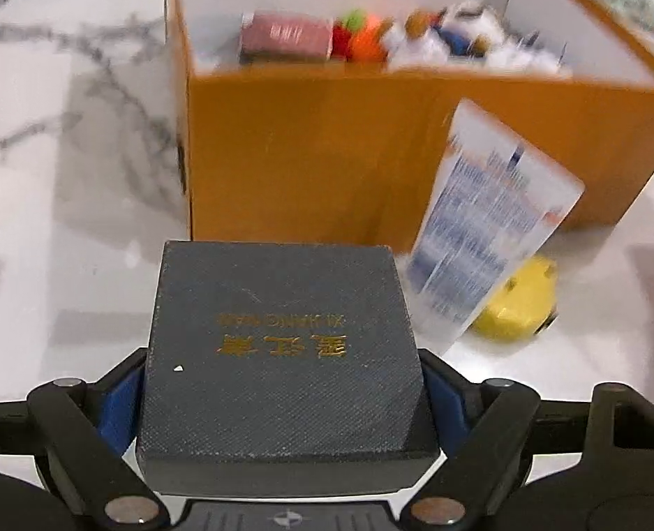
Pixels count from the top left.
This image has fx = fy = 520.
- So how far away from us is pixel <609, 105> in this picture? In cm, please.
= 22.6
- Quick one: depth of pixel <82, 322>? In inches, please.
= 8.9
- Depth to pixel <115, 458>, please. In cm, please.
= 7.1
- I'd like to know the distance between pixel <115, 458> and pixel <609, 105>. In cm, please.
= 25.8
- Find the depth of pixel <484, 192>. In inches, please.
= 7.6
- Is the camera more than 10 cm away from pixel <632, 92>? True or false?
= true
